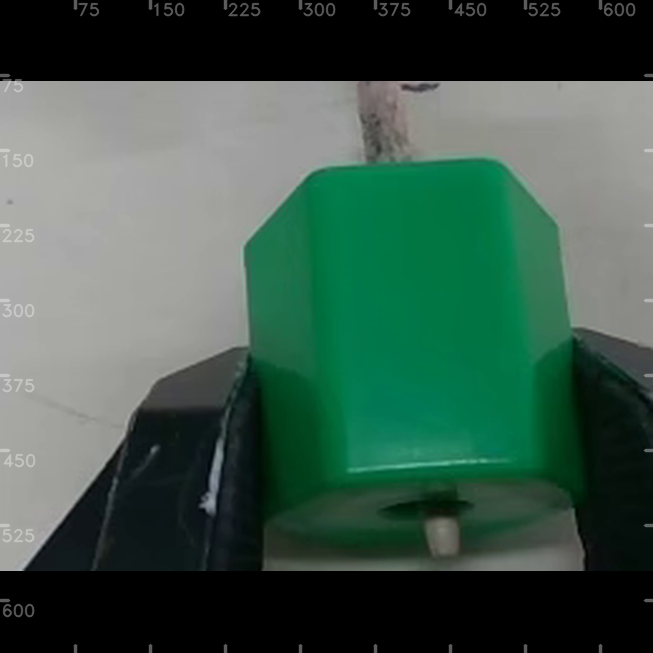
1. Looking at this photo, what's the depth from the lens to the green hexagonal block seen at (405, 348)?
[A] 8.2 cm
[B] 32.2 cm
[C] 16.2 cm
A
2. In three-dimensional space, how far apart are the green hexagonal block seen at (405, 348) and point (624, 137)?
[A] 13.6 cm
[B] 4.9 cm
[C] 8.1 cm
B
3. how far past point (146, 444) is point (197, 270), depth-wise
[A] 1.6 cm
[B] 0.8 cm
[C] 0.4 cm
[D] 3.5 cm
D
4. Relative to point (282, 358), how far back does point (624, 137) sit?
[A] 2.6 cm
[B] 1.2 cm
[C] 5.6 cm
A
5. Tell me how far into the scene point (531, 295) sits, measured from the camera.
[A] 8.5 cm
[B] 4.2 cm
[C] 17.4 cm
A
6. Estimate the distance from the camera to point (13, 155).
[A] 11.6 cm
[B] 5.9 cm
A
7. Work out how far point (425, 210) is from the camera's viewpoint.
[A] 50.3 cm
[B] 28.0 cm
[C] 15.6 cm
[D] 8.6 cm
D
